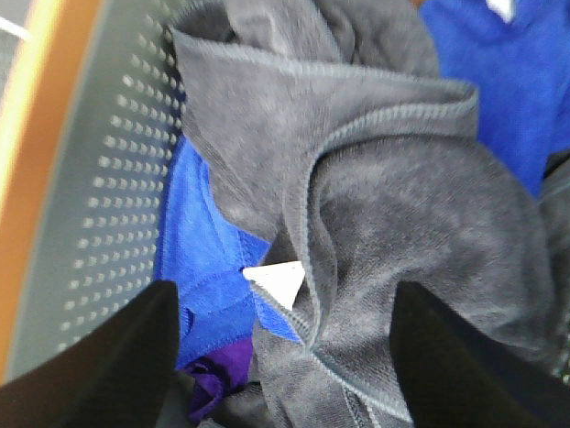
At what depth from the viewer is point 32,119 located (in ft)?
0.562

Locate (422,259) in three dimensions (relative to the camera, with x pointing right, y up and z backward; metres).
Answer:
(0.062, -0.021, -0.205)

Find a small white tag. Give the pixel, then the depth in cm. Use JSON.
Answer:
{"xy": [279, 282], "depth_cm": 19.8}

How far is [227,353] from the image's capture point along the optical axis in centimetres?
33.3

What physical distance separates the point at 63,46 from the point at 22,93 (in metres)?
0.025

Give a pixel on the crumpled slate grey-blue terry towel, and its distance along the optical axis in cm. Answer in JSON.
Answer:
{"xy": [407, 225], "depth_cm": 20.9}

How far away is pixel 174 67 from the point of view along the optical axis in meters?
0.250

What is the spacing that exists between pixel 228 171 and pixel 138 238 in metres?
0.081

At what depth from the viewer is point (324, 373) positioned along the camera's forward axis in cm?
28.1

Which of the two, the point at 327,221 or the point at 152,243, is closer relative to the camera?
the point at 327,221

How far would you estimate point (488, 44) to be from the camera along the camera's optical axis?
0.261 meters

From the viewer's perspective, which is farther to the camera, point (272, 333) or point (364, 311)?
point (272, 333)

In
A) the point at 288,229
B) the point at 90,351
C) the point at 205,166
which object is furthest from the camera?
the point at 205,166

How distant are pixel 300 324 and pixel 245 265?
0.075m

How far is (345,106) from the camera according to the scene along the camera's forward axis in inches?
7.86

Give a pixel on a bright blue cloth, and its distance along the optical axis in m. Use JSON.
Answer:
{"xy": [201, 261], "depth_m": 0.302}

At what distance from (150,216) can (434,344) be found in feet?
0.703

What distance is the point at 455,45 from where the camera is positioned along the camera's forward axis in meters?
0.264

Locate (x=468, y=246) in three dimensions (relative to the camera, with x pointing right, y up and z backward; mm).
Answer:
(82, -15, -203)

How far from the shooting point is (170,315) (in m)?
0.112
